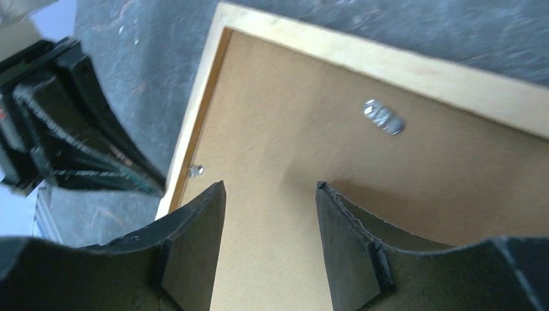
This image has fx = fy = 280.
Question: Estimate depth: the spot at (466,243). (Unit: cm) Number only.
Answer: 12.1

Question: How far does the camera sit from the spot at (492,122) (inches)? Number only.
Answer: 4.4

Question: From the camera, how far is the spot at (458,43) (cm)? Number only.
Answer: 12.5

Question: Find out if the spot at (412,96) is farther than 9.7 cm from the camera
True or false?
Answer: True

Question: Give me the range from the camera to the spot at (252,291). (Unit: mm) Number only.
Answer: 195

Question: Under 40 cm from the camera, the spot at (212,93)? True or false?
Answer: True

